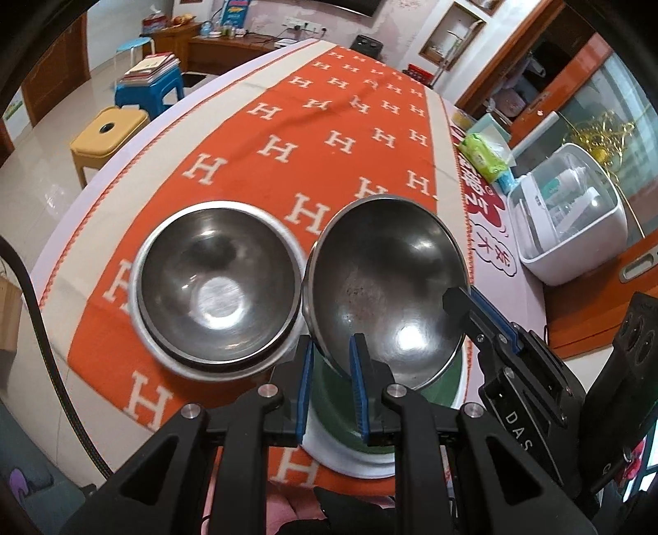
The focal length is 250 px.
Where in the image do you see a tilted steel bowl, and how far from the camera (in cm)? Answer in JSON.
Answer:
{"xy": [391, 268], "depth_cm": 15.3}

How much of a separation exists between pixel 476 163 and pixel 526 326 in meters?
0.405

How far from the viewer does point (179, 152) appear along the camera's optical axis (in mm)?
267

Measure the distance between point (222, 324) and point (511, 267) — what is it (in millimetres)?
514

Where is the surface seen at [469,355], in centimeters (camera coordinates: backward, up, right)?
(-29.3, -10.4, 19.3)

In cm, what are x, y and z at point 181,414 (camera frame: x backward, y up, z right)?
(-6.1, -4.2, -4.5)

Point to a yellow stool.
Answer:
(109, 132)

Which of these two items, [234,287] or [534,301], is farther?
[534,301]

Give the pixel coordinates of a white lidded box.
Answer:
[576, 214]

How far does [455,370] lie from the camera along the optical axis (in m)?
0.237

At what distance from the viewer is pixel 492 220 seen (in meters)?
0.452

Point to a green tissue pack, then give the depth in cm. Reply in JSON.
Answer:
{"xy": [483, 159], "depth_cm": 48.8}

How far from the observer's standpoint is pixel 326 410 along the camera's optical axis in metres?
0.188

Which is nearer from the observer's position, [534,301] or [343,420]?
[343,420]

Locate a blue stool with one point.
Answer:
[150, 89]

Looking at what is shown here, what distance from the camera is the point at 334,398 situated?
0.195 m

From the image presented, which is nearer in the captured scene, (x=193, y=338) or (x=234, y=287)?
(x=193, y=338)

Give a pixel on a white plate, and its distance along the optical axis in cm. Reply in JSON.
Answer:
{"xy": [230, 375], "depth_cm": 15.6}

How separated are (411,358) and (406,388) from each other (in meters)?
0.069

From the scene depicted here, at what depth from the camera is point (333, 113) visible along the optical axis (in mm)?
401

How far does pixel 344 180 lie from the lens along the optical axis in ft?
1.099

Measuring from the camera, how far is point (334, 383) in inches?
7.86

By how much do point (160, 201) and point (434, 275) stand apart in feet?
0.946
